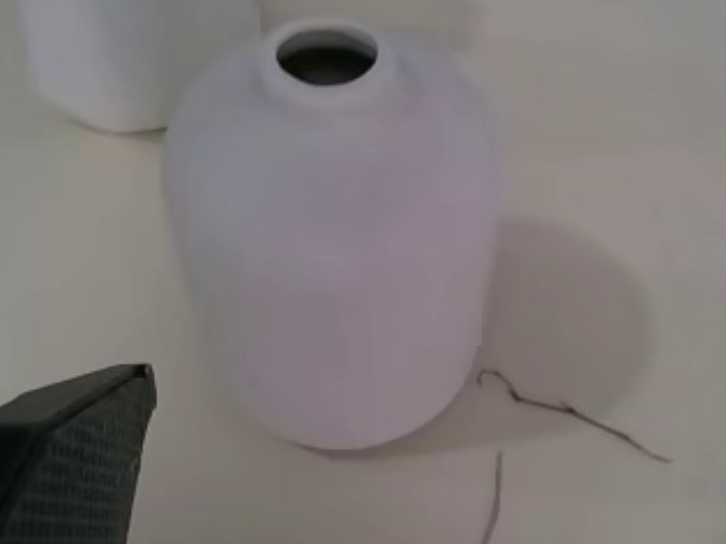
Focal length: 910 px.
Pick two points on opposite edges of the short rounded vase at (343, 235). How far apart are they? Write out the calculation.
Real span ≈ 6.8 cm
Endpoints: (176, 235), (494, 235)
Span in the image = 494 − 176 = 318 px
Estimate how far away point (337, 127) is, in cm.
17.4
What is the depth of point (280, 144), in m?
0.176
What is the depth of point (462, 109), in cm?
19.0
